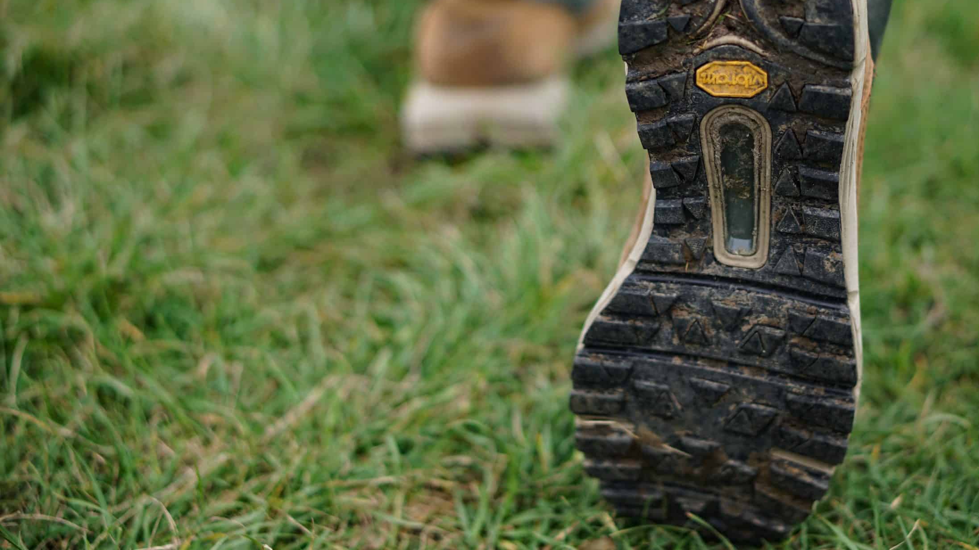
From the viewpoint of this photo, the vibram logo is 506 millimeters away.
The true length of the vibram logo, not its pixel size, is 31 millimeters.
